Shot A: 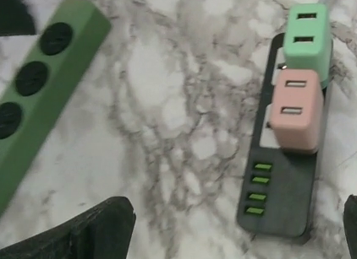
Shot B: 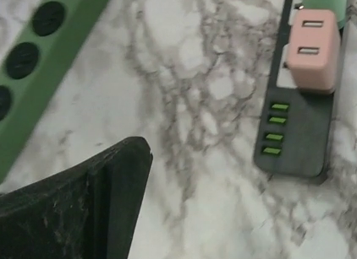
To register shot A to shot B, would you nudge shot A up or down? Up.
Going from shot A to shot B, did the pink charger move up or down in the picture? Up.
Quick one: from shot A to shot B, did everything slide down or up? Up.
